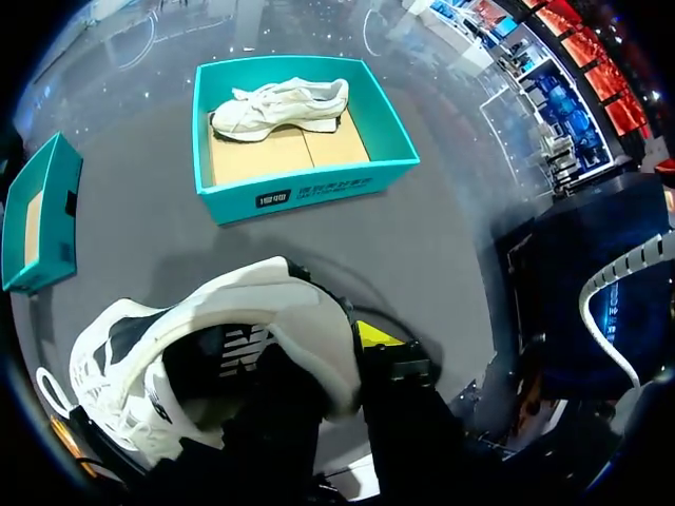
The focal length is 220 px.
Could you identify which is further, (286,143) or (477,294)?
(477,294)

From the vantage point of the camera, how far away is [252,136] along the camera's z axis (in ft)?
1.292

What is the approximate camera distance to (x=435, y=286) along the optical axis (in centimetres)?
51.1

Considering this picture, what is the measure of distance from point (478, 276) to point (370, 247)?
380mm

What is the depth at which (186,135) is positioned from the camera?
0.365 metres

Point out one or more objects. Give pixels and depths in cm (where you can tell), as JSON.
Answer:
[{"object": "shoe", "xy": [211, 358]}, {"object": "shoebox", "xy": [306, 190], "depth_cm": 35.2}]

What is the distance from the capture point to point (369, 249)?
0.466m

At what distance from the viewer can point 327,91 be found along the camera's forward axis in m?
0.412

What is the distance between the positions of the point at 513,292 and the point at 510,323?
0.331 metres

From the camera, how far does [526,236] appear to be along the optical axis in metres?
2.152

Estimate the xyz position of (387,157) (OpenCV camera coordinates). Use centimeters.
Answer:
(9.7, -18.1, 44.8)

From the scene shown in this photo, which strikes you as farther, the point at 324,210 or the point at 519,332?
the point at 519,332

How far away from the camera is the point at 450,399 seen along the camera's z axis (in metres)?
0.463

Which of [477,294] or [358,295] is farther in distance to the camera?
[477,294]

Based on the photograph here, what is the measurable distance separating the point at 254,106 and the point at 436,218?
19.77 inches

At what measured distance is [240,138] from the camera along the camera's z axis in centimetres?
38.4

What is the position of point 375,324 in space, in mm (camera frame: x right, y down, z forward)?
(70, 168, 437)

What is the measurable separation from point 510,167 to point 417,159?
3141mm
